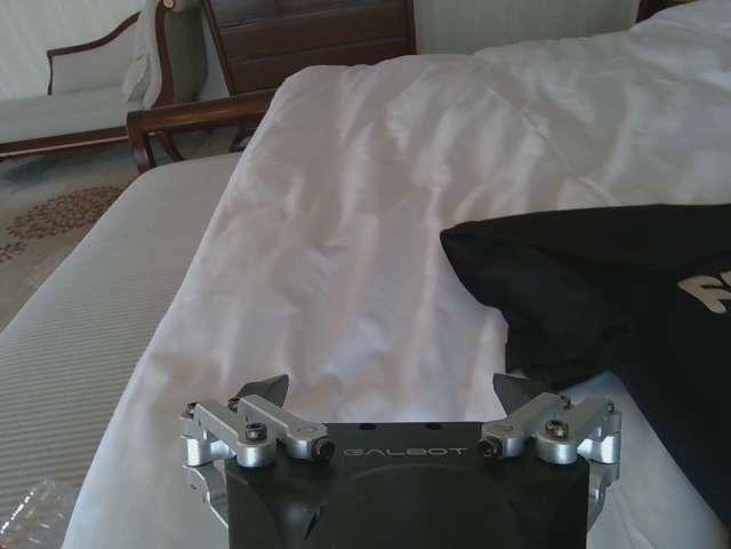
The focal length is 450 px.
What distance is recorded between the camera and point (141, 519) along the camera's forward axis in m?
0.240

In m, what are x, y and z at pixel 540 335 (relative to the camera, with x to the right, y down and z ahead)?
(0.130, 0.041, 0.338)

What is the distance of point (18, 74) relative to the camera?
3024mm

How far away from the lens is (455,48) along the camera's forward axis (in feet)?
10.180

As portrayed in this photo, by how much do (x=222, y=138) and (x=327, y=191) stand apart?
272.0 centimetres

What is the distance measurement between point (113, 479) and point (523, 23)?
355.4 centimetres

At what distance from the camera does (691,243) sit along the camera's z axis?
15.77 inches

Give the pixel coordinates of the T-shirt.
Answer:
(616, 308)

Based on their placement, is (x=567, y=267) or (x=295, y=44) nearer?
(x=567, y=267)

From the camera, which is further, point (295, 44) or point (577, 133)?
point (295, 44)

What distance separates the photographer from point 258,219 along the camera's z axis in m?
0.543

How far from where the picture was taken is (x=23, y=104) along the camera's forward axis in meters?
2.869

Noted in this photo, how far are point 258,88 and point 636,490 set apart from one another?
288.0cm

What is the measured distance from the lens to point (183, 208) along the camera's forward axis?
108.7 cm

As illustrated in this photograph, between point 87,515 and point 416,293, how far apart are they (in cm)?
29.4

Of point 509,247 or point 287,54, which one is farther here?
point 287,54

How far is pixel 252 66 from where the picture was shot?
8.649 feet

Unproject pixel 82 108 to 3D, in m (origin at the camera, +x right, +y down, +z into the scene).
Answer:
(-1.640, -0.994, 2.571)
